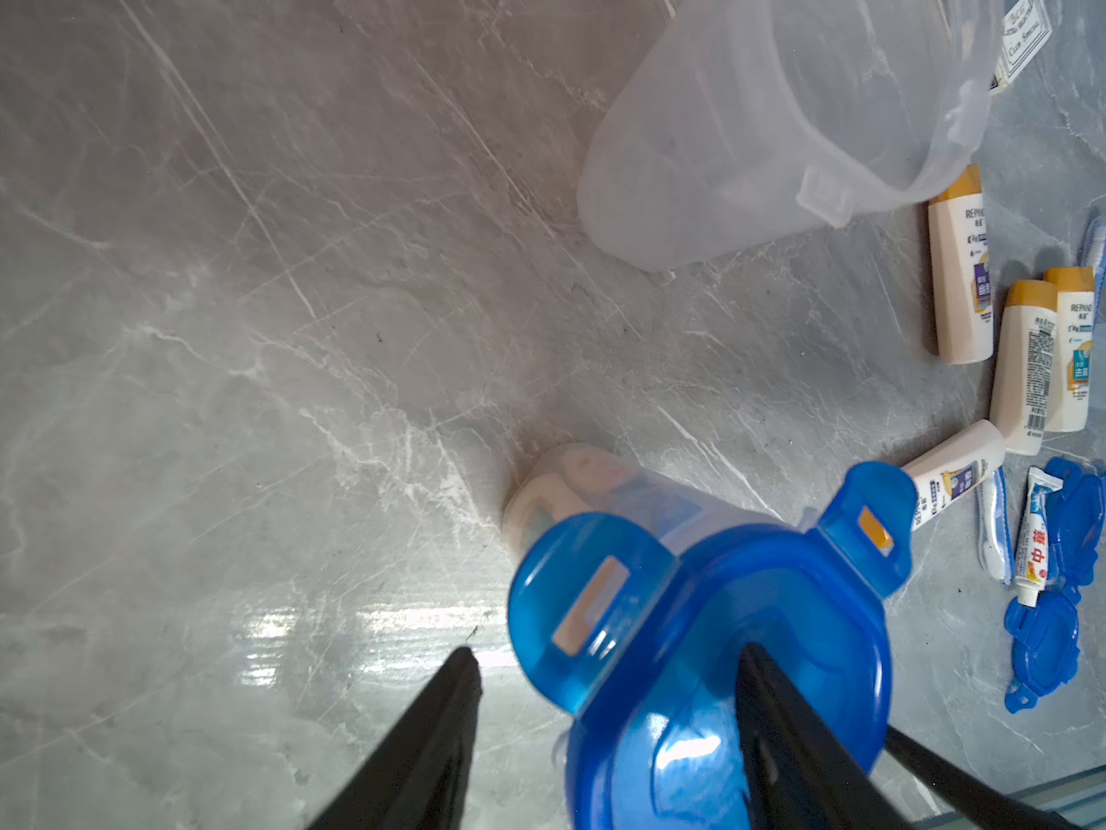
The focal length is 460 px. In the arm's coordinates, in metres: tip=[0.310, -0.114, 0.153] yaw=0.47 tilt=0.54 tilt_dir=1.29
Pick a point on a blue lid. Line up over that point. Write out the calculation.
Blue lid: pixel (807, 611)
Spot straight below the gripper: (609, 670)
Gap right in the image ~ 0.044 m
Gap up in the image ~ 0.008 m
Image right, in the arm's axes = (cos(yaw), sin(yaw)) = (cos(0.47), sin(0.47)) = (0.892, 0.453)
Image up, in the arm's axes = (-sin(yaw), cos(yaw)) = (-0.453, 0.892)
Move = gap right * image right + gap up * image up = 0.044 * (0.892, 0.453) + 0.008 * (-0.453, 0.892) = (0.036, 0.027) m
Target = tip + move = (0.310, -0.114) + (0.036, 0.027) = (0.346, -0.087) m
Distance to move = sqrt(0.036**2 + 0.027**2) = 0.045 m
Lined up already (within 0.02 m)? 0.045 >= 0.02, so no
